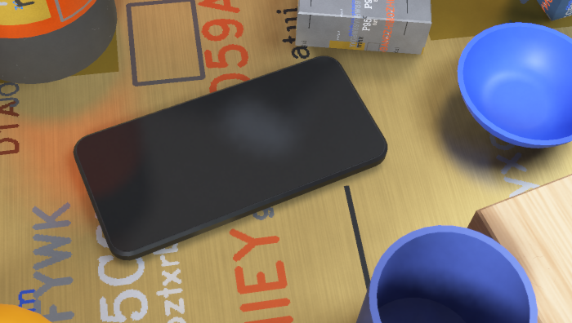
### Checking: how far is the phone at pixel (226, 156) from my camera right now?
43.0 cm

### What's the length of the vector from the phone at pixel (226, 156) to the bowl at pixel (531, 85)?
17.9 cm

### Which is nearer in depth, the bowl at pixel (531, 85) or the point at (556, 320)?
the point at (556, 320)

